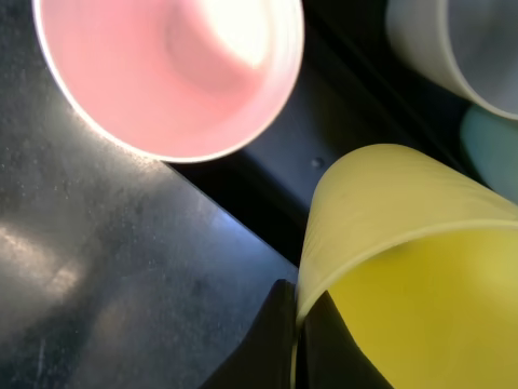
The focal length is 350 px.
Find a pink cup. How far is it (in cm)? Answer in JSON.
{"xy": [175, 69], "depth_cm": 17.5}
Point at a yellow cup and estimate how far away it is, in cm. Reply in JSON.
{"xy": [485, 306], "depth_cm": 12.2}
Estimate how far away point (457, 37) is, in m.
0.18
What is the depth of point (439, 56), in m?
0.12
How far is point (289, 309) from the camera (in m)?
0.08
